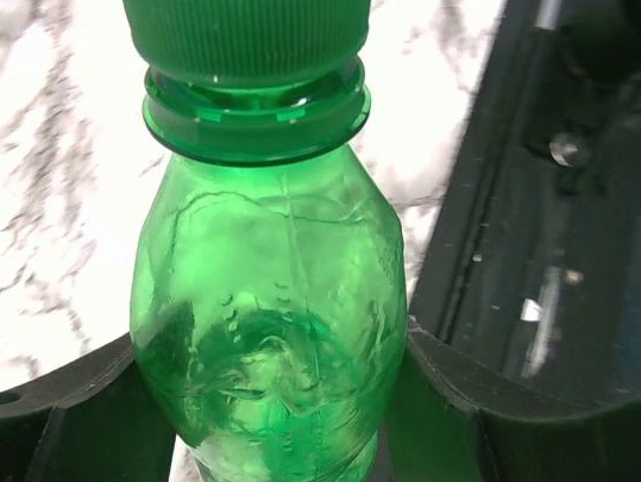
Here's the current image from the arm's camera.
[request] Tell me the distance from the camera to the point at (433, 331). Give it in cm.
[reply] 32.4 centimetres
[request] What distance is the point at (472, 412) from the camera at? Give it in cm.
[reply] 6.4 centimetres
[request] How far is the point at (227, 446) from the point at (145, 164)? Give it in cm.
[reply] 24.6 centimetres
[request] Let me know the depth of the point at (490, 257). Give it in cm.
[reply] 34.3 centimetres
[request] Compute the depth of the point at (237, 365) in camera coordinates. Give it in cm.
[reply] 8.0 centimetres
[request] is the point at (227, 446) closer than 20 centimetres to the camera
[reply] Yes
